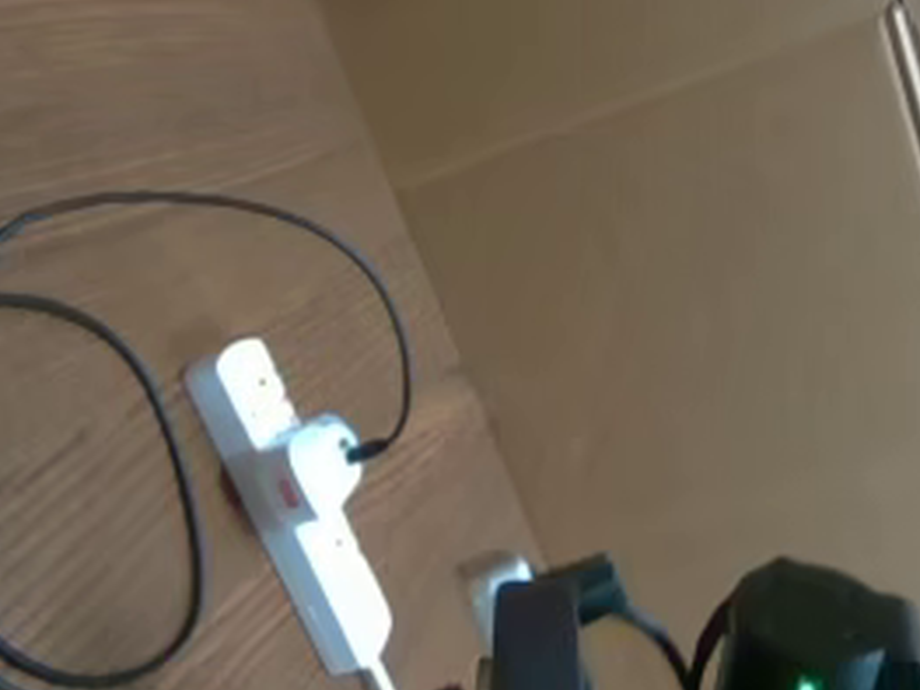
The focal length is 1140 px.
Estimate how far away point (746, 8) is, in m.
0.892
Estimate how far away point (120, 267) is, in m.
0.610
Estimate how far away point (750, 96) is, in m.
0.912
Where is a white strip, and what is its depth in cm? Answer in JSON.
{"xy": [295, 481], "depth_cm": 62.7}
